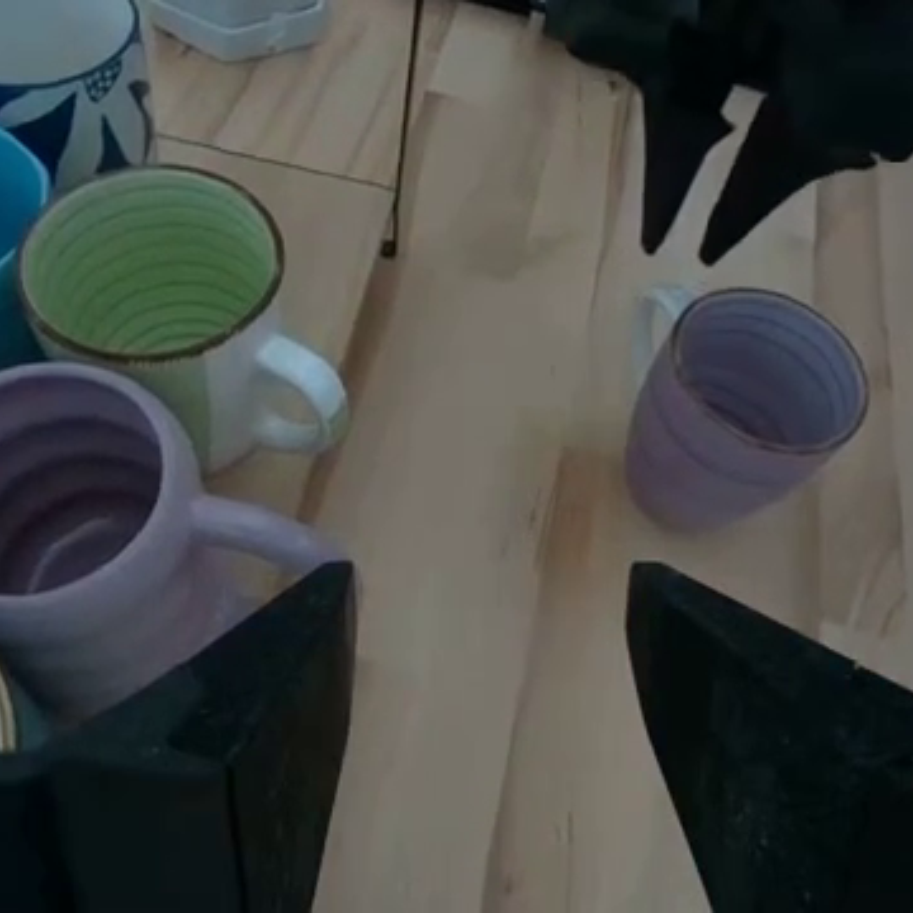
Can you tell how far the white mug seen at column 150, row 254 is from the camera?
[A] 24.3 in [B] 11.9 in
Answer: B
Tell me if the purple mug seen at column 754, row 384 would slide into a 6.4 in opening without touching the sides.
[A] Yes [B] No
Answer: A
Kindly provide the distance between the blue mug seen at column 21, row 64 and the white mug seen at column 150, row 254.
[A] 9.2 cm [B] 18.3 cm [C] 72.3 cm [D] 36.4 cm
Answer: A
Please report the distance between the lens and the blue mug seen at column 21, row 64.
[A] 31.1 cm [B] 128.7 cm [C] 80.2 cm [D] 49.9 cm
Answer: A
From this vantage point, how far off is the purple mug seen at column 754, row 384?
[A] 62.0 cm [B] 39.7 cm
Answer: B
